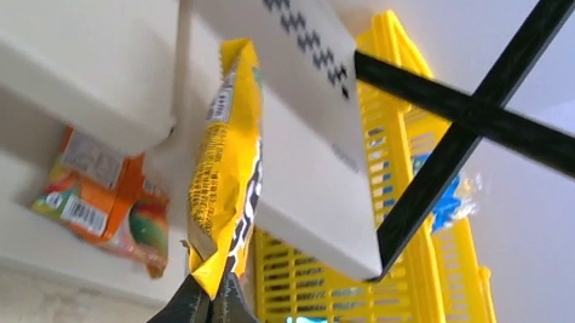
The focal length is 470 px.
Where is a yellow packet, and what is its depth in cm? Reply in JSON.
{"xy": [224, 194], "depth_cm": 13.7}
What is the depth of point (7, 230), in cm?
34.4
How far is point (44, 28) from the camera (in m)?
0.16
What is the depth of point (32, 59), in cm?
15.2
